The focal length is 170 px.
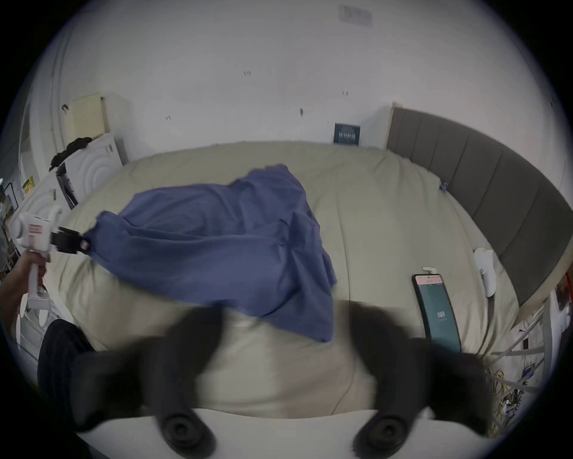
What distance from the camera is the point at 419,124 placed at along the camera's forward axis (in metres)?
0.548

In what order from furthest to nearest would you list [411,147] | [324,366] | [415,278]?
[411,147]
[415,278]
[324,366]

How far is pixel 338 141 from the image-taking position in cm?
101.7

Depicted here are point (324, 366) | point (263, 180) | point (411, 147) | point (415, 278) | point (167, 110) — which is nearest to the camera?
point (324, 366)

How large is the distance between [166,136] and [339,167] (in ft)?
4.275

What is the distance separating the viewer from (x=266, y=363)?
0.163 metres

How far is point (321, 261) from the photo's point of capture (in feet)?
0.688

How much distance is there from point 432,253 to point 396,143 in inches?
31.91

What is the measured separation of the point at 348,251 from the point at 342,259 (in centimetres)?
2.3

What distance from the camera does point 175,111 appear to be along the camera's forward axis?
33.83 inches

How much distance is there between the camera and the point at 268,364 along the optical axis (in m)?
0.162

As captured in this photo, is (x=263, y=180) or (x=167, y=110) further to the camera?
(x=167, y=110)

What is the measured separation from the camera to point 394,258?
0.278 meters

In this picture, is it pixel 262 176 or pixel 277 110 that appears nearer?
pixel 262 176

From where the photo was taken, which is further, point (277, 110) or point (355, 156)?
point (277, 110)

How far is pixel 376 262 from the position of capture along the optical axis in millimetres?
274

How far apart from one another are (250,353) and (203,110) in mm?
1307

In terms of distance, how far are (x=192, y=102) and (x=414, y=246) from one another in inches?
55.35

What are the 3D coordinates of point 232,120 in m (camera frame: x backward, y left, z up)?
(-0.939, 0.361, 0.727)

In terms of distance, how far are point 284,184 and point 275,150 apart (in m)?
0.461

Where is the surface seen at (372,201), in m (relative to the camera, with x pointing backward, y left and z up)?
(-0.407, -0.228, 0.074)

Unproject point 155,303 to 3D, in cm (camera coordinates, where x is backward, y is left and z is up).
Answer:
(-20.3, 21.1, -11.9)

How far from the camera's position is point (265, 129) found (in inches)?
38.77
